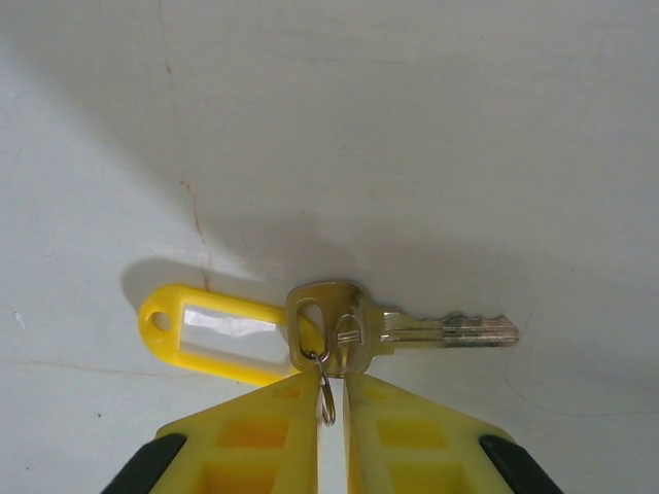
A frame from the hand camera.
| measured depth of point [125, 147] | 9.2 centimeters |
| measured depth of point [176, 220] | 9.6 centimeters |
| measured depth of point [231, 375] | 10.7 centimeters |
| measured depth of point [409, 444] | 7.3 centimeters |
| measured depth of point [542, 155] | 8.0 centimeters |
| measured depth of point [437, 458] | 5.9 centimeters |
